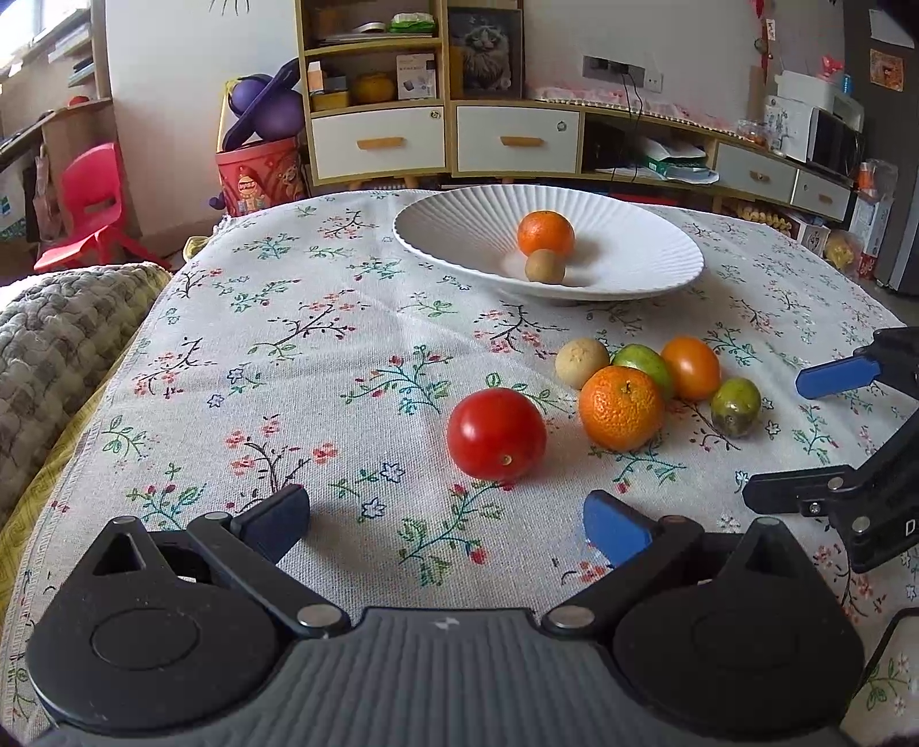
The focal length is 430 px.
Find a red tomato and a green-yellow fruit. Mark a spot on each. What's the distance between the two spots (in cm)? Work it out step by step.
Red tomato: at (496, 433), depth ≈ 14.6 cm
Green-yellow fruit: at (736, 407), depth ≈ 16.4 cm
Gap across the image ≈ 11.6 cm
Depth gap = 16.4 - 14.6 = 1.8 cm
Distance = sqrt(gap across the image^2 + depth gap^2) = sqrt(11.6^2 + 1.8^2) = 11.7 cm
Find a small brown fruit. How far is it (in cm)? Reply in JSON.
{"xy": [543, 266], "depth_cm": 25.3}
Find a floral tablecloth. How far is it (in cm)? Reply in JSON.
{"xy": [322, 368], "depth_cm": 21.1}
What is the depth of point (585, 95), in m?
1.025
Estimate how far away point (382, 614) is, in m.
0.062
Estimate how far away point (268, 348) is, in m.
0.228
